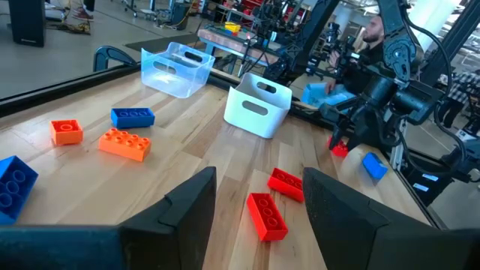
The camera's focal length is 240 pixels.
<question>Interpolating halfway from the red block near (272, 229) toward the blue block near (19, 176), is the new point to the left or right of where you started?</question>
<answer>left</answer>
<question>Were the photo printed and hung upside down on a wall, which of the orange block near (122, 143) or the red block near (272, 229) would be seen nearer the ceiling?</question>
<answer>the red block</answer>
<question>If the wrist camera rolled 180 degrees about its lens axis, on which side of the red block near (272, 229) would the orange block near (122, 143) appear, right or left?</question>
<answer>right</answer>
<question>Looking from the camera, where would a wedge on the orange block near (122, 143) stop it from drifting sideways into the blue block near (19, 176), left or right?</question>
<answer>left</answer>
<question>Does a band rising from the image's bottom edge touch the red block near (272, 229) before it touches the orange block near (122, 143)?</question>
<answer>yes</answer>
